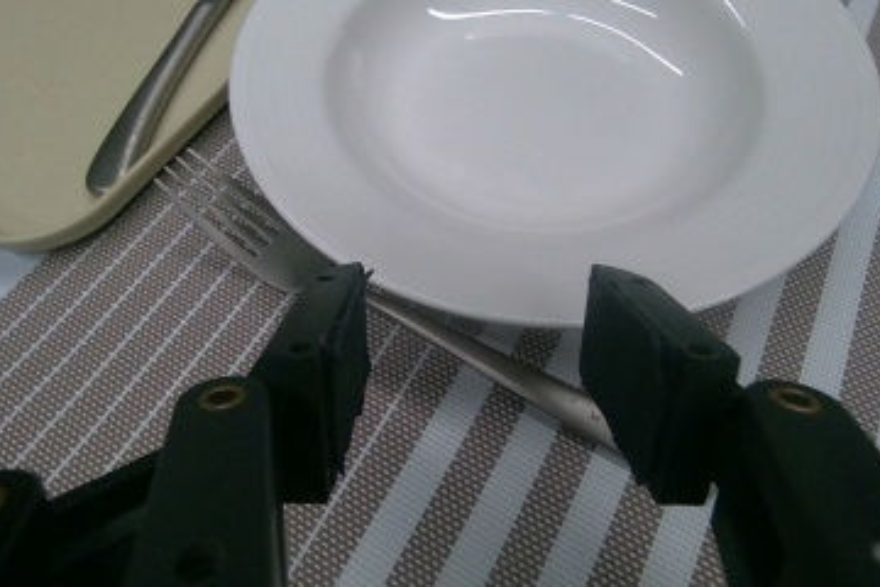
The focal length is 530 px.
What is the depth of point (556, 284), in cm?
14.5
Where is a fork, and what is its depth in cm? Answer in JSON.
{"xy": [284, 258], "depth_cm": 18.5}
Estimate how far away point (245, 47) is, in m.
0.184
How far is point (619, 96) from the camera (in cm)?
21.2
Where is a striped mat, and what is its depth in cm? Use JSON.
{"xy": [64, 368], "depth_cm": 17.1}
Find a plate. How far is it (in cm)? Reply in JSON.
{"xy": [553, 147], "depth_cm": 20.2}
